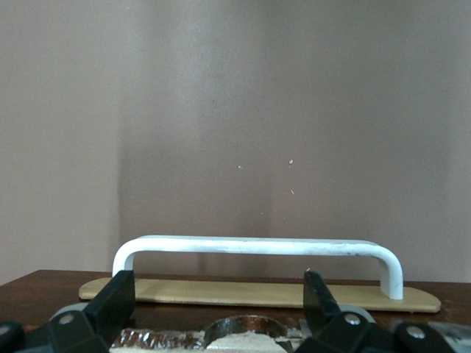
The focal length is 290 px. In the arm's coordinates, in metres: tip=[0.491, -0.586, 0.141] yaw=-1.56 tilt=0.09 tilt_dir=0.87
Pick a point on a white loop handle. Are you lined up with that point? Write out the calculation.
White loop handle: at (257, 246)
Where the gripper would land: (219, 287)
Error right in the image ≈ 0.021 m
Error up in the image ≈ 0.025 m
Image right, in the arm's axes = (cos(yaw), sin(yaw)) = (cos(-1.56), sin(-1.56)) = (0.011, -1.000)
Image up, in the arm's axes = (-sin(yaw), cos(yaw)) = (1.000, 0.011)
Move = error right · image right + error up · image up = 0.021 · (0.011, -1.000) + 0.025 · (1.000, 0.011) = (0.025, -0.021) m
Target = tip + move = (0.491, -0.586) + (0.025, -0.021) = (0.516, -0.607) m
Length of the move = √(0.025² + (-0.021)²) = 0.033 m
Lined up (within 0.02 m)? 0.033 ≥ 0.02, so no
